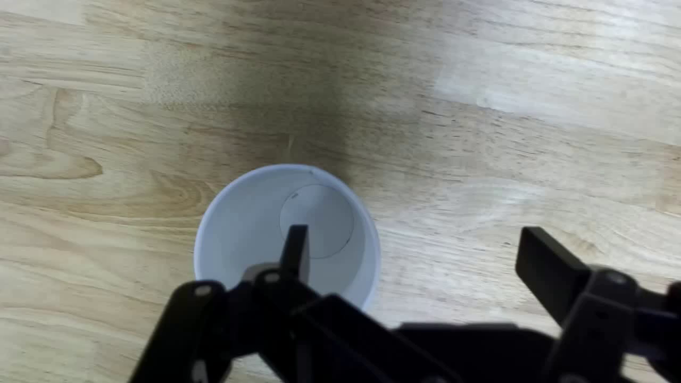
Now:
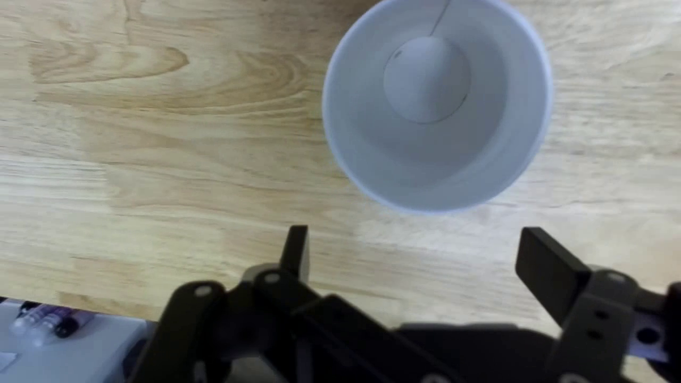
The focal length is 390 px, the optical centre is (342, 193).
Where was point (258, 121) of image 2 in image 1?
[159, 235]
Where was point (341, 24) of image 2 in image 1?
[250, 163]
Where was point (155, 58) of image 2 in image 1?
[70, 164]
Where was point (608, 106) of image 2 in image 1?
[464, 262]
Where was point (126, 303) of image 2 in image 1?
out of view
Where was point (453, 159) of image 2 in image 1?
hidden
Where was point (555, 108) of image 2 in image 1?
[423, 259]
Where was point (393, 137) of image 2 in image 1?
hidden
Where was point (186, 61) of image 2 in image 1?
[100, 172]
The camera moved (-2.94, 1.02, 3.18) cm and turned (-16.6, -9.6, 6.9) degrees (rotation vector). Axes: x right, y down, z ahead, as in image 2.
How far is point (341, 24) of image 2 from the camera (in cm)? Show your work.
In image 1: (250, 163)
Lens distortion: small
Without the rotation = (250, 163) rotated by (16.6, 9.6, -6.9) degrees = (304, 54)
Disparity in x = 304 - 341 = -37 px
Pixels from centre = 304 - 342 = -38 px
Depth = (focal length · move right - pixels from centre · move ahead) / disparity = (390 · (-2.94) - (-38) · 3.18) / (-37) = (-1146.6 - (-120.84)) / (-37) = -1025.76 / (-37) = 27.7 cm
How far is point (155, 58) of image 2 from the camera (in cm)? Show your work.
In image 1: (70, 164)
Lens distortion: small
Without the rotation = (70, 164) rotated by (16.6, 9.6, -6.9) degrees = (139, 82)
Disparity in y = 82 - 58 = 24 px
Pixels from centre = 82 - 193 = -111 px
Depth = (focal length · move down - pixels from centre · move ahead) / disparity = (390 · 1.02 - (-111) · 3.18) / 24 = (397.8 - (-352.98)) / 24 = 750.78 / 24 = 31.3 cm
